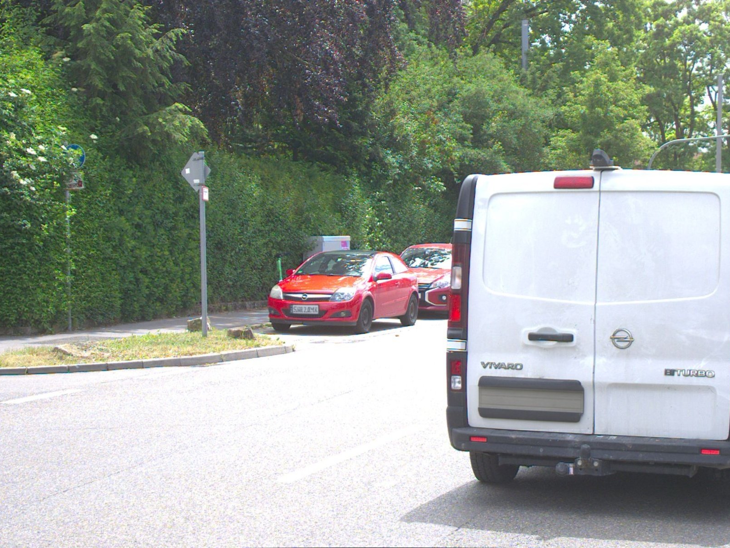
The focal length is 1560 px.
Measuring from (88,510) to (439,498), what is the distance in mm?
2034

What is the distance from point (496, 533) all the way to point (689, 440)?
3.81ft

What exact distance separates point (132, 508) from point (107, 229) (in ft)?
58.5

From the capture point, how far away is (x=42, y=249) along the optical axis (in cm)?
2466

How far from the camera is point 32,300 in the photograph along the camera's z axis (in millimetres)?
24491

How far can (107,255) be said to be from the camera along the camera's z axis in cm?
2636

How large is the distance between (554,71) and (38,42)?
3087 cm

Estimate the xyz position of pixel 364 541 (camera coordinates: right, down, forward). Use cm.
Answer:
(0, 134, 789)

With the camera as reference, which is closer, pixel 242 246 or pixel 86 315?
pixel 86 315

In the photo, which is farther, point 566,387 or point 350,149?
point 350,149

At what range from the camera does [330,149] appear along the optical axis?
131 feet

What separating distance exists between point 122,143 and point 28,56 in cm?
218

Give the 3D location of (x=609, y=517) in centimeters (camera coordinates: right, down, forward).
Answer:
(139, 136, 884)

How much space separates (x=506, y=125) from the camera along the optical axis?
45.6 meters

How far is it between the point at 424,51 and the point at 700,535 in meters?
40.6

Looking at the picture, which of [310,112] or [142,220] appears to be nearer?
[142,220]

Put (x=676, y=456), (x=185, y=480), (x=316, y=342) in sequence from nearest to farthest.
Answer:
(x=676, y=456), (x=185, y=480), (x=316, y=342)

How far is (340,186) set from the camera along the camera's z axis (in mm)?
38190

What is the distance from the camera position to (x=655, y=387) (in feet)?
28.1

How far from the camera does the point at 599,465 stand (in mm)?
8540

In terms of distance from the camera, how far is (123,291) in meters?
26.8

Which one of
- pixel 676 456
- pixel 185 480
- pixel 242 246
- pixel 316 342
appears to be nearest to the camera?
pixel 676 456

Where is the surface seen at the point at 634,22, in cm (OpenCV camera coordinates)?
(1022, -948, 5927)
